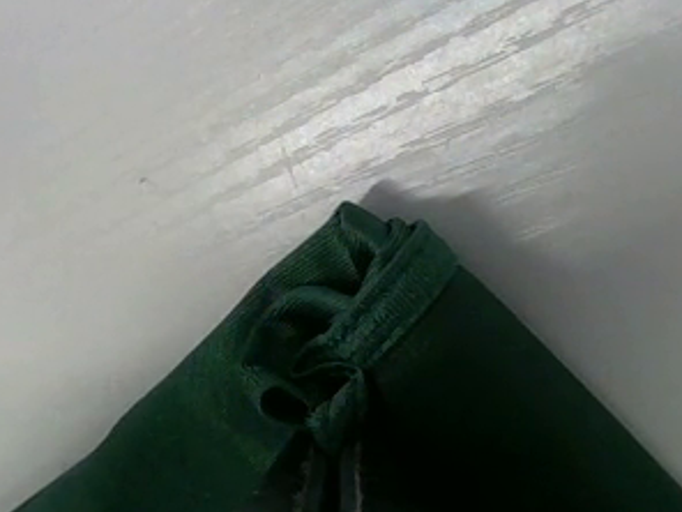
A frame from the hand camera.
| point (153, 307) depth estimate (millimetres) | 162 |
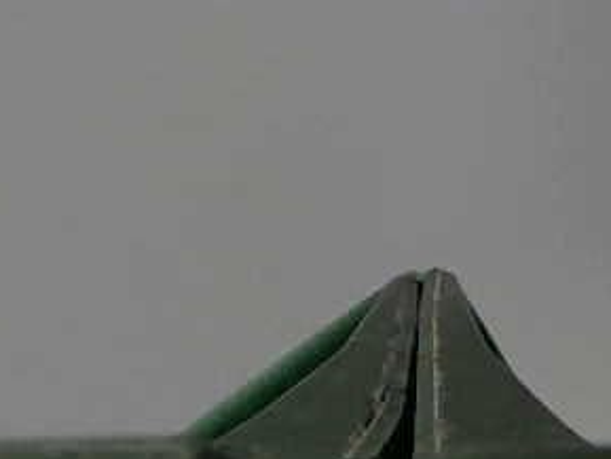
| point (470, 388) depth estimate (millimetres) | 92 |
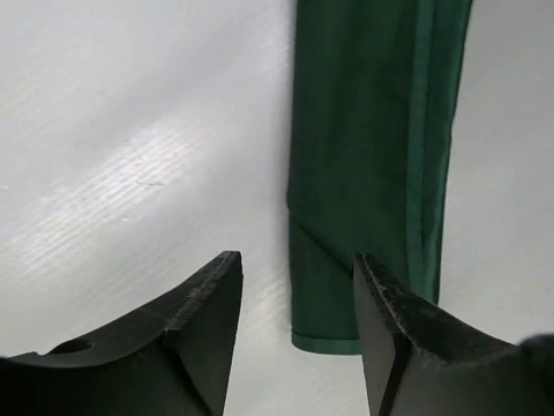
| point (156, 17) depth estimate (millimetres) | 230 |
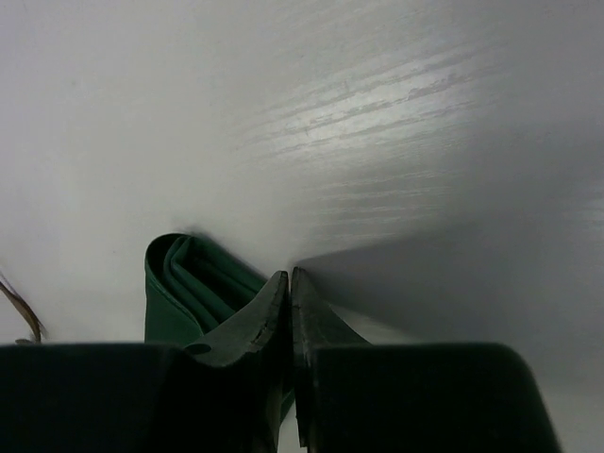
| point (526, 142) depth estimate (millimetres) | 90 |
